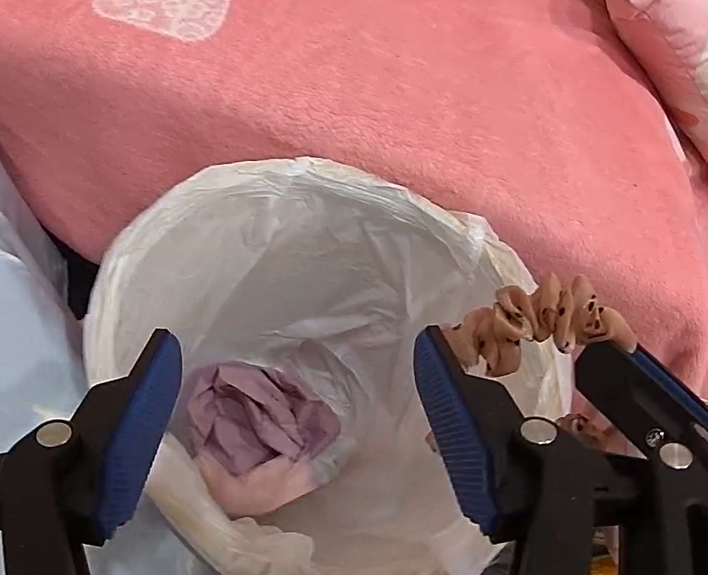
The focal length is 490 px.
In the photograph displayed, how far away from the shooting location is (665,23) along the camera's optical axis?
405 millimetres

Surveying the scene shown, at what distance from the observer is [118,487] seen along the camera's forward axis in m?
0.075

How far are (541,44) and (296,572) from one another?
0.495 metres

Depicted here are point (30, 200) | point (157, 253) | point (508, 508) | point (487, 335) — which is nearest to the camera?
point (508, 508)

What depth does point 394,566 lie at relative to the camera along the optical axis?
0.622ft

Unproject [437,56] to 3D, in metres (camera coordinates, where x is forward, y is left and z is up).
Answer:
(0.371, -0.073, 0.187)

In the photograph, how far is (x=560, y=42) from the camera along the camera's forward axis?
0.455 m

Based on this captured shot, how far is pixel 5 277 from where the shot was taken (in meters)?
0.216

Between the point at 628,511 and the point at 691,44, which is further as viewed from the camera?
the point at 691,44

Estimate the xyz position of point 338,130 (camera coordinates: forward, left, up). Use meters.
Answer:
(0.293, 0.009, 0.097)

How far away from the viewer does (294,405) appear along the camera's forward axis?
401 millimetres

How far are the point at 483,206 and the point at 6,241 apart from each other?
0.292 meters

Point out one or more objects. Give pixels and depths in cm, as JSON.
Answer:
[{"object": "white plastic liner", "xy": [289, 175], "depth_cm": 28.5}, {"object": "scrunchie", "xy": [545, 319], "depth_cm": 14.2}, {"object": "pink blanket", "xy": [289, 47], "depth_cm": 32.3}, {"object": "pink pillow", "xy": [681, 47], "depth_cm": 42.3}]

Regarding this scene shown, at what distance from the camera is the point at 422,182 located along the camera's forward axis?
301mm

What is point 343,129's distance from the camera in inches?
11.55

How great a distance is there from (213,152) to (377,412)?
268mm

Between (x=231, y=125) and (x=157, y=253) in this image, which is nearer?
(x=157, y=253)

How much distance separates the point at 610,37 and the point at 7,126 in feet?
2.292
